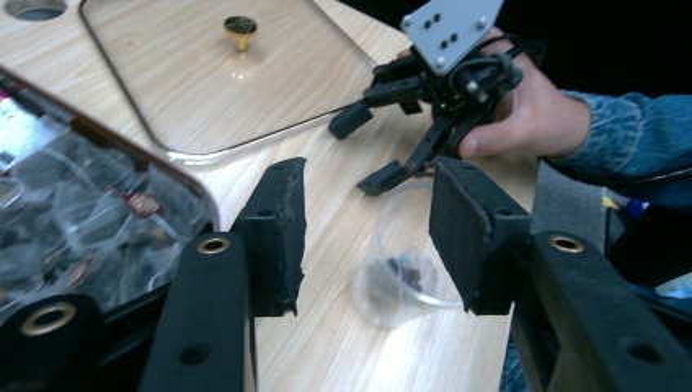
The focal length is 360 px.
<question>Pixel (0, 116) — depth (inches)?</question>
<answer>~9 inches</answer>
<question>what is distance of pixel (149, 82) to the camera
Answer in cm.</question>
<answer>~32 centimetres</answer>
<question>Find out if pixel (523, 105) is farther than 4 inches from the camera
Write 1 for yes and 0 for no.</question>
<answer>1</answer>
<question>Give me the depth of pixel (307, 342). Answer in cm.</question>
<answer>~23 centimetres</answer>
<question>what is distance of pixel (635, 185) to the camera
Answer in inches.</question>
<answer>~12 inches</answer>
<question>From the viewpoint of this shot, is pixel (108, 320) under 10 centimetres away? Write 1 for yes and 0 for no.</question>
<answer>1</answer>
